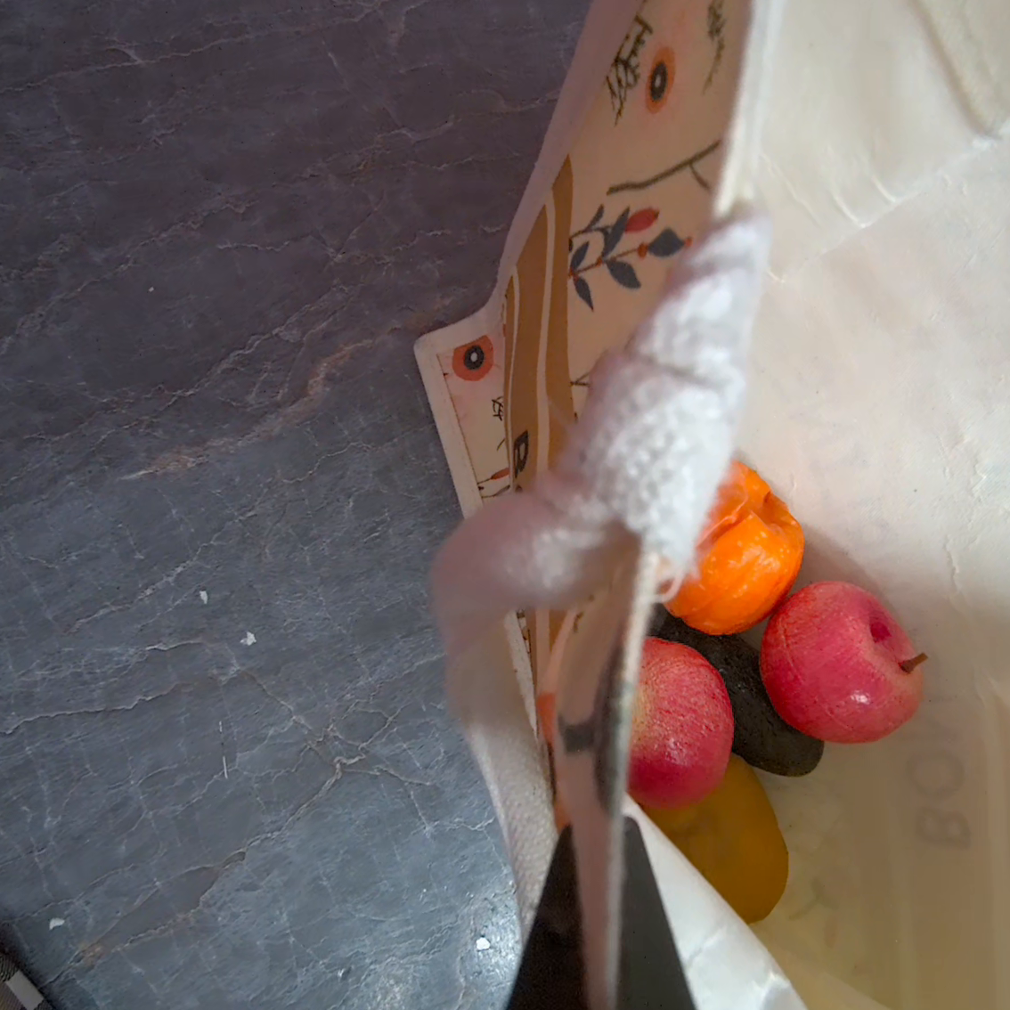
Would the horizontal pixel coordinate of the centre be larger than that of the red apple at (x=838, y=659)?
no
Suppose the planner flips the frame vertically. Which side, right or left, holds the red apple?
right
